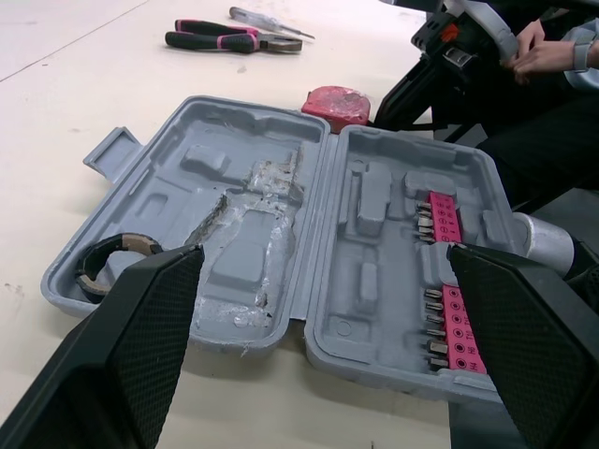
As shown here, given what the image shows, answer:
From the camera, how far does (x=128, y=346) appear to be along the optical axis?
0.200 ft

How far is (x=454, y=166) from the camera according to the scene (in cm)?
28.9

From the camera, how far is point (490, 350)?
0.080 metres

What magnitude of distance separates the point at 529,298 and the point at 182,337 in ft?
0.242

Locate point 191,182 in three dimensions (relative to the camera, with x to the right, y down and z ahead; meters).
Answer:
(-0.070, -0.027, 0.246)

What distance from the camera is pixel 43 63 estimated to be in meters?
0.362

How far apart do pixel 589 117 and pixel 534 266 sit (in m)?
0.971

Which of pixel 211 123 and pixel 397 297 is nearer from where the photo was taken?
pixel 397 297

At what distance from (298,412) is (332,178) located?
148mm

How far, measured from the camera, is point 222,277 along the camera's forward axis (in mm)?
199

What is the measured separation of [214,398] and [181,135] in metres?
0.197

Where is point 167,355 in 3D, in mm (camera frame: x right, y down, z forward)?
(-27, 28, 76)

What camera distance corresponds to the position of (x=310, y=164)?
266 millimetres

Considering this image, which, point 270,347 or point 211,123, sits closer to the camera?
point 270,347

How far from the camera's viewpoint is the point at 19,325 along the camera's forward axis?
7.03 inches

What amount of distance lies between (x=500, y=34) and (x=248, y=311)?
245 millimetres

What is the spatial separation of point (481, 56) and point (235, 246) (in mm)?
219

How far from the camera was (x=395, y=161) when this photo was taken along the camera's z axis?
0.289 metres

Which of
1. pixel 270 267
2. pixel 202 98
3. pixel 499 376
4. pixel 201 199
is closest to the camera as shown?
pixel 499 376

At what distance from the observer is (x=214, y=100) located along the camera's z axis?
0.299 metres

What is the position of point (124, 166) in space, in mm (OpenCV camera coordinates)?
(-109, -36, 234)

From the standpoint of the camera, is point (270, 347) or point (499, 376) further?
point (270, 347)

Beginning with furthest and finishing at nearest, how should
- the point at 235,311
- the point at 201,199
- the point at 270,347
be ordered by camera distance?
the point at 201,199 > the point at 235,311 > the point at 270,347
